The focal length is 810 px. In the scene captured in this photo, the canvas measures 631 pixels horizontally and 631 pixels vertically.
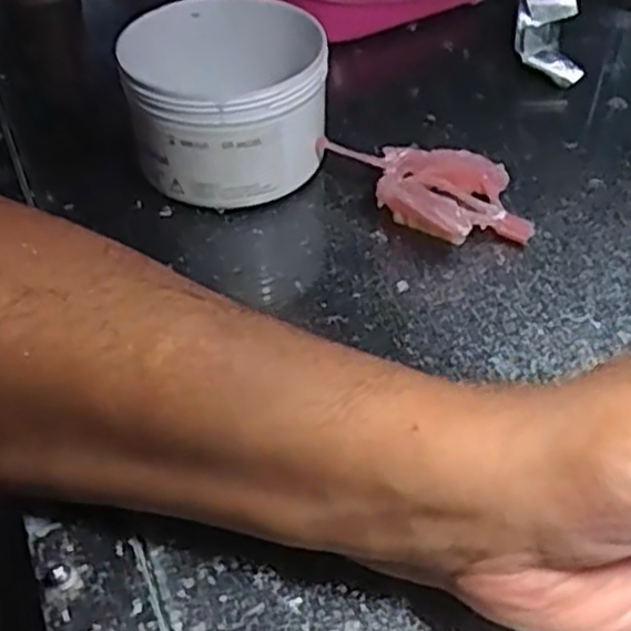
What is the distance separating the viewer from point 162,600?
245mm

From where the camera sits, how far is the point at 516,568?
206mm

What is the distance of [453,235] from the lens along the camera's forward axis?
0.33 metres

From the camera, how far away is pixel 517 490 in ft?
0.64

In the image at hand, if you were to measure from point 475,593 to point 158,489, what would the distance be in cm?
9.1

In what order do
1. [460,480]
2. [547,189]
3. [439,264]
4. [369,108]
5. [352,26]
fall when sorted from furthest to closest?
[352,26] → [369,108] → [547,189] → [439,264] → [460,480]

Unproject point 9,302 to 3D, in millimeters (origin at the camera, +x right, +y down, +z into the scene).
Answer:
(-84, -4, 220)

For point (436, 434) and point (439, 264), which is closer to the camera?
point (436, 434)

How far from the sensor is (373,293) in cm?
33.0

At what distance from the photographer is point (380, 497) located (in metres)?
0.21

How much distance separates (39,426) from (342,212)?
7.12 inches

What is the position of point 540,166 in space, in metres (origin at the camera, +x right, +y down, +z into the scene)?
(0.108, -0.072, 0.391)

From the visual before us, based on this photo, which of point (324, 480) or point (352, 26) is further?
point (352, 26)

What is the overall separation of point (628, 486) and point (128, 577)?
0.485 feet

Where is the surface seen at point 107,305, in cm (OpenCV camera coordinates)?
(-5.7, -0.3, 22.1)

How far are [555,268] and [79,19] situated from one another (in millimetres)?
360

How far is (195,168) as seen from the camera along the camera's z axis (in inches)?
13.60

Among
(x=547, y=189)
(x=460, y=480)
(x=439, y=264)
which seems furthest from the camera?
(x=547, y=189)

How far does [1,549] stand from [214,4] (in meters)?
1.02

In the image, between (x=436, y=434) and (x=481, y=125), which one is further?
(x=481, y=125)

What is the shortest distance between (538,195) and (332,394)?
208mm

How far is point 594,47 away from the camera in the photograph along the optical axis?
1.572 feet

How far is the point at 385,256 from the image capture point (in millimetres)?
346
